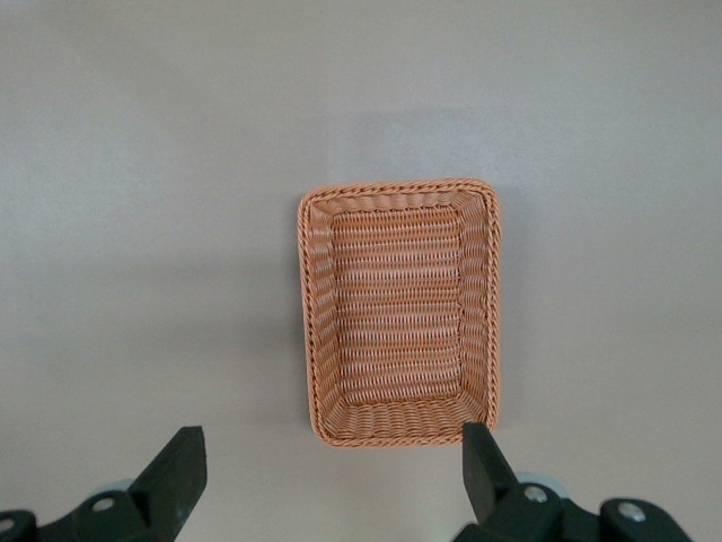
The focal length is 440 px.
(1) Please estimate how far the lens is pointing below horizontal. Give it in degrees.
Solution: 81°
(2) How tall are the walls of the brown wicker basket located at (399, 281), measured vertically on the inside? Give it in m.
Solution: 0.062 metres
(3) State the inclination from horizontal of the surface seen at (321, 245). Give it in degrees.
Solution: 64°
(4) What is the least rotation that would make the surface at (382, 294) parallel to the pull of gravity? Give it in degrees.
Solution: 89°
